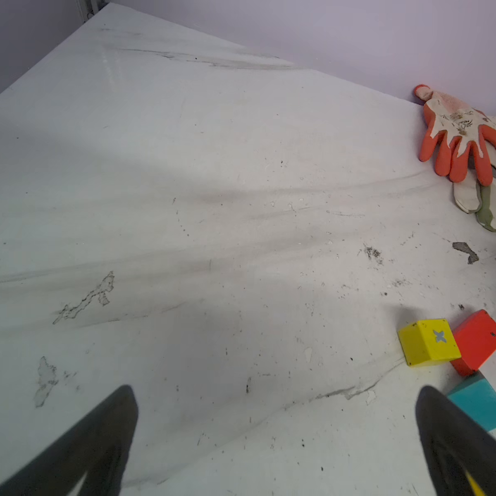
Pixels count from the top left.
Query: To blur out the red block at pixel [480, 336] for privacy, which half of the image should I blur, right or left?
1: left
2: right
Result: 2: right
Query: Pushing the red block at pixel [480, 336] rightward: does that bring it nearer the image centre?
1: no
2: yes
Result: 1: no
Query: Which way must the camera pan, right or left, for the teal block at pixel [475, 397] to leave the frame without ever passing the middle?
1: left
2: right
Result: 1: left
